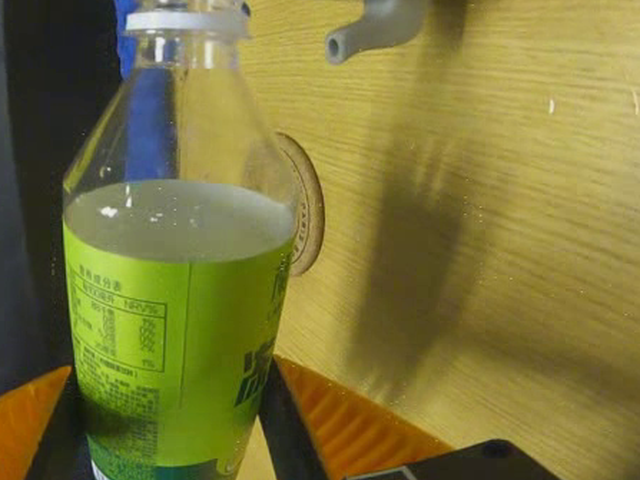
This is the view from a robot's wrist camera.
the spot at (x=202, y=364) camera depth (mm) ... 100
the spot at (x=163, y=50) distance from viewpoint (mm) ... 92
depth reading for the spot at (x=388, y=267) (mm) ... 210
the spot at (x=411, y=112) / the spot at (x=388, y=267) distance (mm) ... 77
